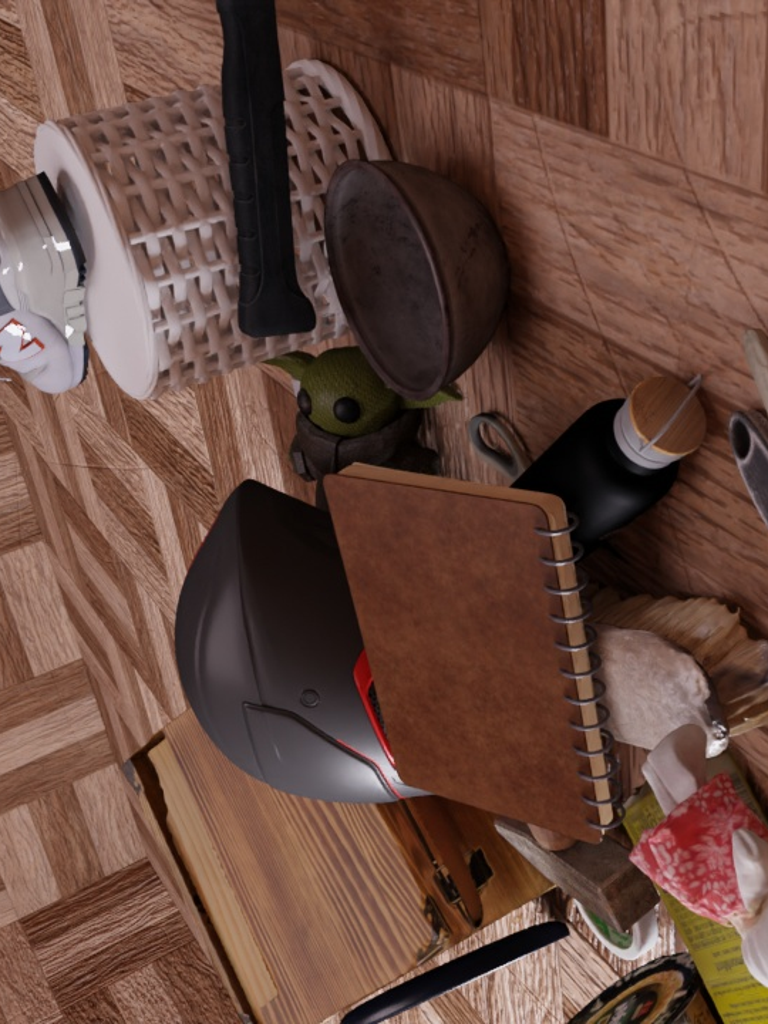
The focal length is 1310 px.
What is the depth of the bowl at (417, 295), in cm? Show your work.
Edges: (413, 165), (413, 400)
Actual span ≈ 14.2 cm
Apparent span = 400 - 165 = 235 px
Depth = focal length · actual span / apparent span = 1310 · 14.2 / 235 = 79.2 cm
